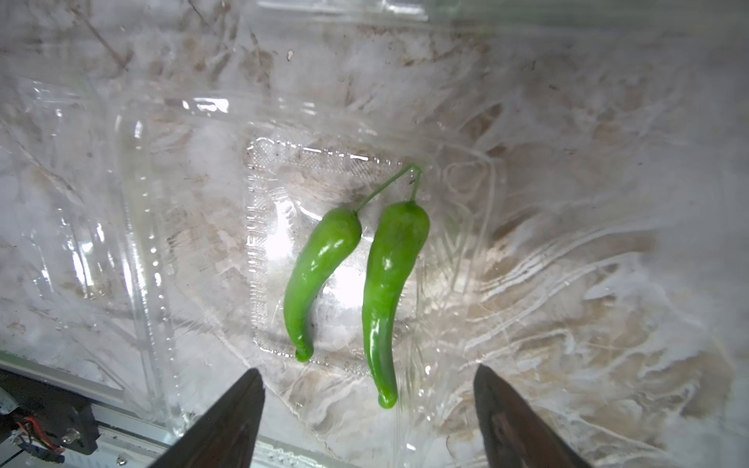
[request] how far do I still have to push forward to be even with the pepper at (402, 233)
Roughly is fine.
[reply] 4 cm.
[request] Verify: TCP axis passes within 2.9 cm of the pepper at (402, 233).
1. No 2. Yes
[reply] 1. No
